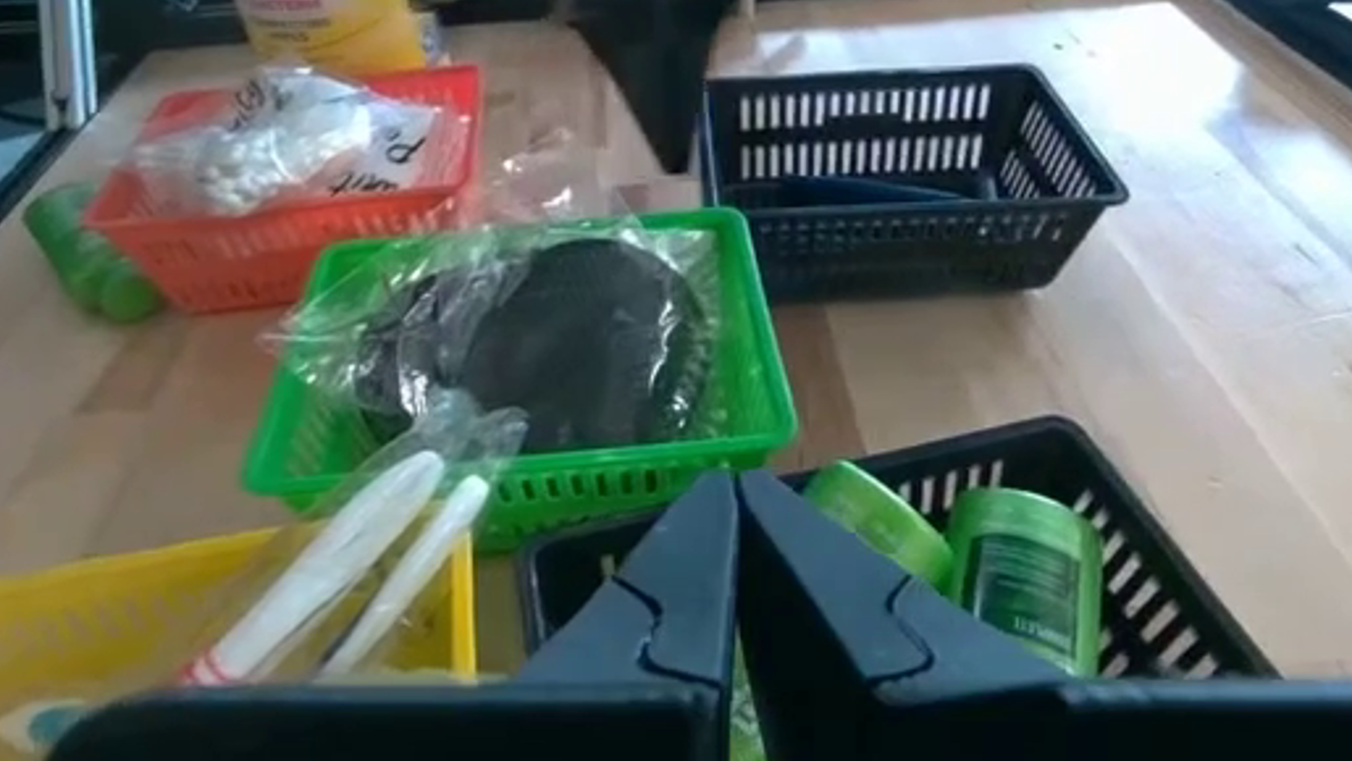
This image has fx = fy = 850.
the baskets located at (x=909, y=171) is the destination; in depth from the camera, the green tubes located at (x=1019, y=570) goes farther
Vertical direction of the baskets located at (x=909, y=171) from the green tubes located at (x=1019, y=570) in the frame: up
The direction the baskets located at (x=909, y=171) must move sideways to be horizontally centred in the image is left.
